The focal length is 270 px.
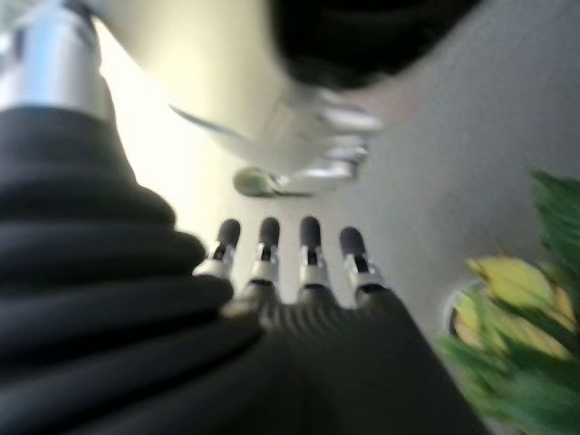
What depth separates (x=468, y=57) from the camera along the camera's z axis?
55.5cm

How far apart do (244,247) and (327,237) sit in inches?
7.25

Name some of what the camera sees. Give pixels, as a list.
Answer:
- green plant (516, 317)

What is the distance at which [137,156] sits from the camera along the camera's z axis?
55.7 centimetres

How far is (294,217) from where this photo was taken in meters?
0.58

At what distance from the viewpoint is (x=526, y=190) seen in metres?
0.59

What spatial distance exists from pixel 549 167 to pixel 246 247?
0.68 m

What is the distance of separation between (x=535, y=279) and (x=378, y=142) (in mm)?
349

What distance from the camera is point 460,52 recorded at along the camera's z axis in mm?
554

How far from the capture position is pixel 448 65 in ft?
1.82

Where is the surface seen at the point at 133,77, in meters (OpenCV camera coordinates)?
(-0.272, -0.283, 0.537)

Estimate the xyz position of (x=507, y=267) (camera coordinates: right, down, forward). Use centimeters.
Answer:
(38.9, 8.1, 43.6)

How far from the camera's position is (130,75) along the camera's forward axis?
0.54 metres

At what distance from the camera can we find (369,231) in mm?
590
